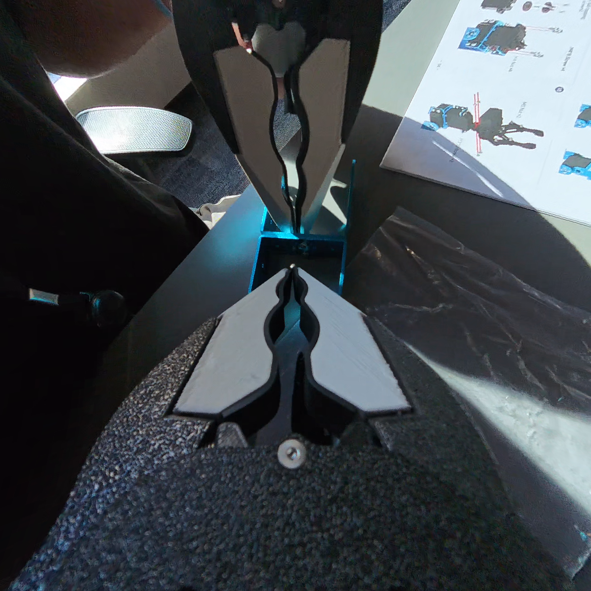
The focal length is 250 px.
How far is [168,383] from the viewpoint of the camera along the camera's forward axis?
7.1 centimetres

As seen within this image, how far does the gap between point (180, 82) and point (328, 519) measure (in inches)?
70.49

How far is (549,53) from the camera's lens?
0.617ft

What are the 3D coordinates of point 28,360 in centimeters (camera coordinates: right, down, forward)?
(-16.6, 4.0, 15.4)

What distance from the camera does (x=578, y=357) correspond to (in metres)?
0.138

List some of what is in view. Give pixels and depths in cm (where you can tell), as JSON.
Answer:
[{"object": "white instruction sheet", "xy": [499, 105], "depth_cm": 18.6}, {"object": "dark table", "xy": [198, 287], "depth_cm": 18.5}, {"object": "tiny screw", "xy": [291, 265]}]

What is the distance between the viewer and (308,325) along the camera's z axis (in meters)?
0.105

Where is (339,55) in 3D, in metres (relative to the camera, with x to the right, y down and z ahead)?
(0.021, -0.111, 0.115)

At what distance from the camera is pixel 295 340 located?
0.164 m

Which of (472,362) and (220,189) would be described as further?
(220,189)

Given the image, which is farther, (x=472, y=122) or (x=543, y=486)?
(x=472, y=122)

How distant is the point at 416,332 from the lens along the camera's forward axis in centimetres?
15.4

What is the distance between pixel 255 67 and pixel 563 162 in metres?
0.207

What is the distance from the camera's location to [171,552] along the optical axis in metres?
0.040

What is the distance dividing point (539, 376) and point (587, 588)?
92mm

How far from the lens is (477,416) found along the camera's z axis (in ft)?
0.450

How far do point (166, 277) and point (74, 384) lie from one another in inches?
4.22

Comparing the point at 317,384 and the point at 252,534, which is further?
the point at 317,384
